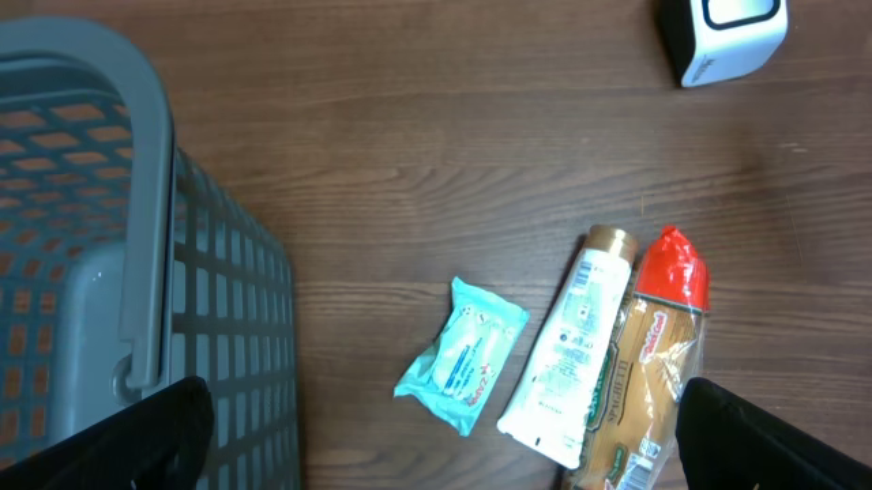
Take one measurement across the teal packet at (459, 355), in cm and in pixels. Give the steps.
True size ≈ 12.4 cm
Endpoints: (431, 412), (492, 293)
Size in the image = √((492 - 431)² + (412 - 293)²) = 134 px
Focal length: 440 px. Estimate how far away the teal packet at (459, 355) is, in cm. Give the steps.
Depth = focal length × true size / size in the image = 440 × 12.4 / 134 = 40.7 cm
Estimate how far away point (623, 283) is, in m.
0.40
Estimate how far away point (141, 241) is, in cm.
17.5
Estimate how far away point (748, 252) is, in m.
0.43
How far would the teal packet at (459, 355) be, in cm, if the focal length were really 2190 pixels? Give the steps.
Depth = focal length × true size / size in the image = 2190 × 12.4 / 134 = 202.7 cm
